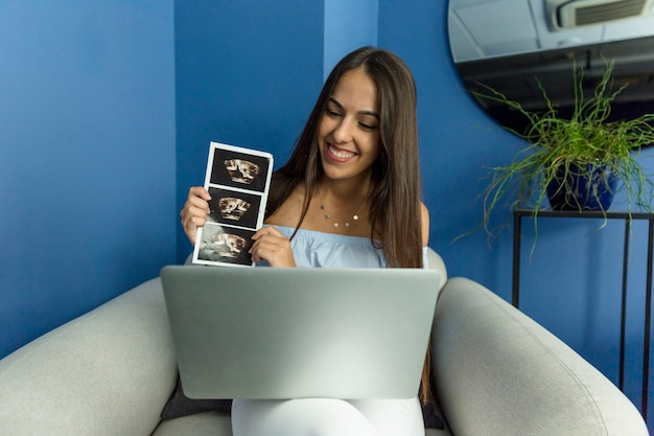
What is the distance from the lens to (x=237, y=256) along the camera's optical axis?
3.34 feet

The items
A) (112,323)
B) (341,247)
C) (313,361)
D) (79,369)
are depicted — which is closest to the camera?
(313,361)

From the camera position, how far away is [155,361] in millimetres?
1099

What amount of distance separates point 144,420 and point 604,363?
4.76 ft

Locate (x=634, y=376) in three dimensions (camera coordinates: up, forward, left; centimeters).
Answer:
(-51, 172, -98)

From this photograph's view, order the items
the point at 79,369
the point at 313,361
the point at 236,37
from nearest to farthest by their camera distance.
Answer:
the point at 313,361
the point at 79,369
the point at 236,37

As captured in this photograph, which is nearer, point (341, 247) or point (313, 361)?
point (313, 361)

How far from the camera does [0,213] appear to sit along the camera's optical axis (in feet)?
3.45

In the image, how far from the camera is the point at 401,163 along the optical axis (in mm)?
1236

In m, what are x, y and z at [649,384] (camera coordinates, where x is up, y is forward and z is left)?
(-0.52, 1.70, -1.02)

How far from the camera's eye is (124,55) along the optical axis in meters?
1.45

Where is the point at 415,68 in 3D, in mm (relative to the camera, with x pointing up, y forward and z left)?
(522, 1885, -309)

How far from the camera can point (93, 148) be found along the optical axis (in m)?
1.33

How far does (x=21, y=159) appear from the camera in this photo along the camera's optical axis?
109 cm

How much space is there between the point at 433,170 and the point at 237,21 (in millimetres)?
808

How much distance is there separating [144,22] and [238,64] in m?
0.29

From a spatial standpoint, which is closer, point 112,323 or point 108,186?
point 112,323

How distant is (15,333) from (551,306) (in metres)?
1.54

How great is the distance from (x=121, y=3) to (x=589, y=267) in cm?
160

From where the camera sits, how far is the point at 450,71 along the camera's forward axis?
1.84 metres

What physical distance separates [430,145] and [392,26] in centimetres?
45

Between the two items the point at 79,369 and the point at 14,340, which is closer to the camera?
the point at 79,369

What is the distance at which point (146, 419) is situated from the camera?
1037 mm
